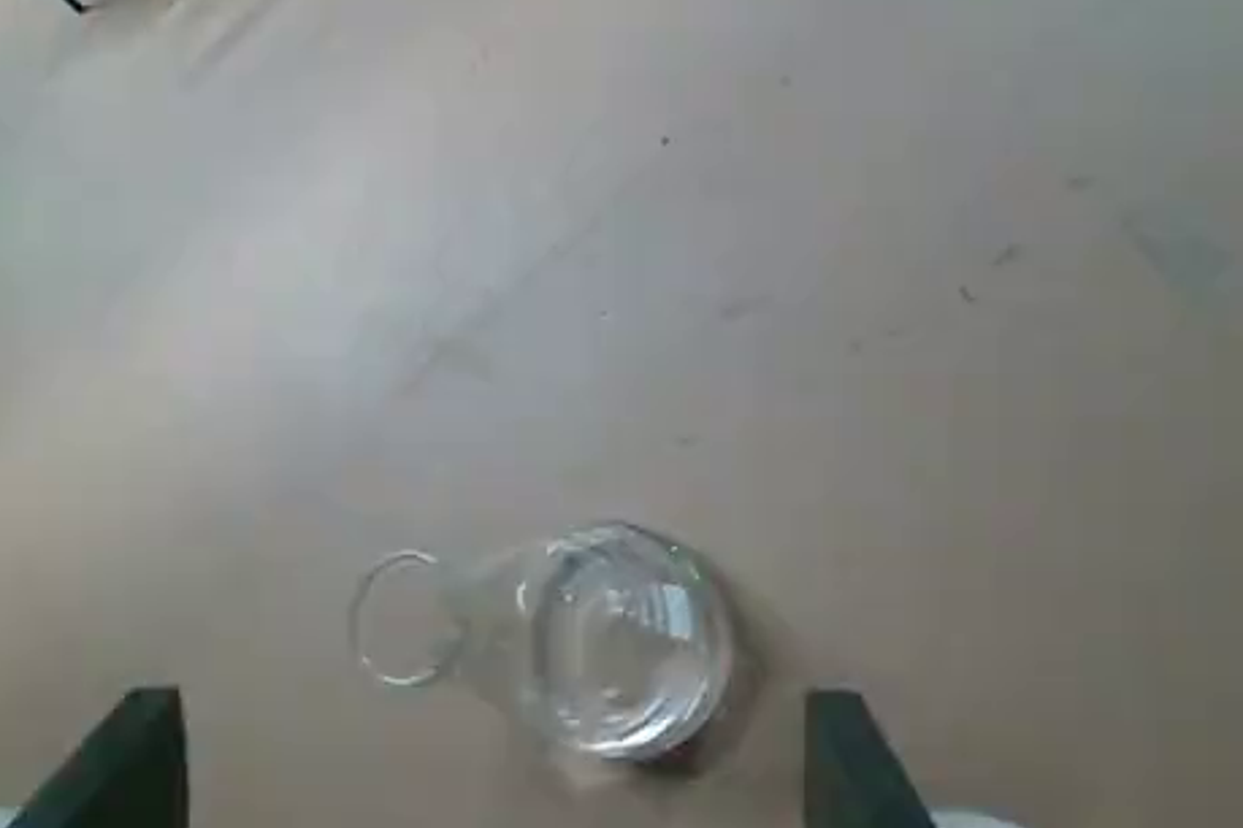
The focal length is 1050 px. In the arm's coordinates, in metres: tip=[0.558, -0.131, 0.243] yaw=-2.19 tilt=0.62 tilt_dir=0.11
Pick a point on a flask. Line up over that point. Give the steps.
Flask: at (602, 645)
Where the gripper would land: (839, 694)
Error right in the image ≈ -0.087 m
Error up in the image ≈ 0.019 m
Image right, in the arm's axes = (cos(yaw), sin(yaw)) = (cos(-2.19), sin(-2.19)) = (-0.580, -0.814)
Image up, in the arm's axes = (-sin(yaw), cos(yaw)) = (0.814, -0.580)
Move = error right × image right + error up × image up = -0.087 × (-0.580, -0.814) + 0.019 × (0.814, -0.580) = (0.066, 0.060) m
Goal = tip + move = (0.558, -0.131) + (0.066, 0.060) = (0.624, -0.071) m
Length of the move = √(0.066² + 0.060²) = 0.089 m
Already lined up (within 0.02 m)? 0.089 ≥ 0.02, so no
